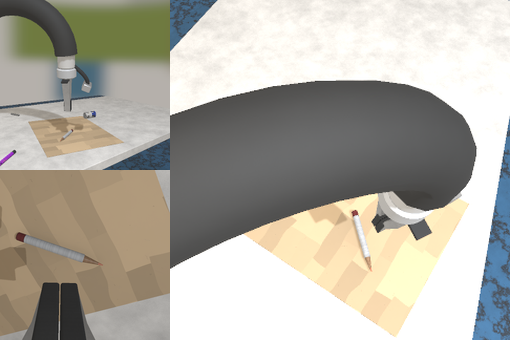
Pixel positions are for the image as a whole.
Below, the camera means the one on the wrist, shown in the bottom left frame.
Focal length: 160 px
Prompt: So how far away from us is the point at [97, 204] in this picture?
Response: 18.2 centimeters.

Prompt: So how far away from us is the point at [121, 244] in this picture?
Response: 19.6 centimeters.

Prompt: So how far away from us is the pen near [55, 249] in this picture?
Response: 19.4 centimeters.

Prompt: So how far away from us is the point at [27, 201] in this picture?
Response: 18.6 centimeters.

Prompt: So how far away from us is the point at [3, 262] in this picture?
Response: 22.1 centimeters.

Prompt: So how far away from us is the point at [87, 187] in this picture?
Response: 17.6 centimeters.

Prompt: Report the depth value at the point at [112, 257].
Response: 20.3 centimeters.

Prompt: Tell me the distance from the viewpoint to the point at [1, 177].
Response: 17.8 centimeters.

